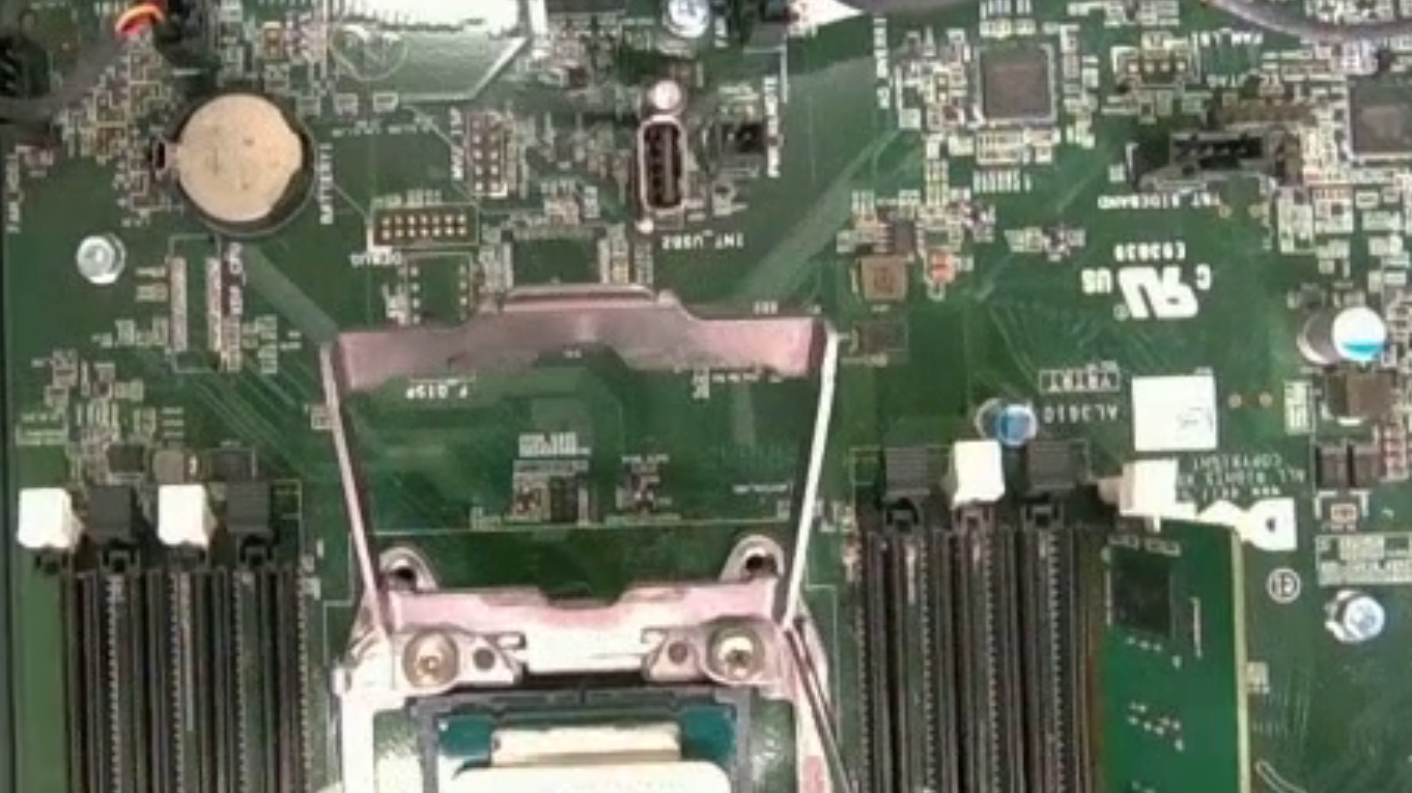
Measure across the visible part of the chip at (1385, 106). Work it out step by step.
True size ~ 1.2 cm
Edges: (1385, 79), (1385, 157)
Size in the image = 157 - 79 = 78 px
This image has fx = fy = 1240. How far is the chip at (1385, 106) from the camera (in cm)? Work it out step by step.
Depth = focal length * true size / size in the image = 1240 * 1.2 / 78 = 19.1 cm
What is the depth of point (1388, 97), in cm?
19.3
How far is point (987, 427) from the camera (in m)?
0.19
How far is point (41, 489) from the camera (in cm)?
19.5
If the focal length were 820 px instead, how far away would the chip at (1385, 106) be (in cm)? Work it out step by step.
Depth = focal length * true size / size in the image = 820 * 1.2 / 78 = 12.6 cm
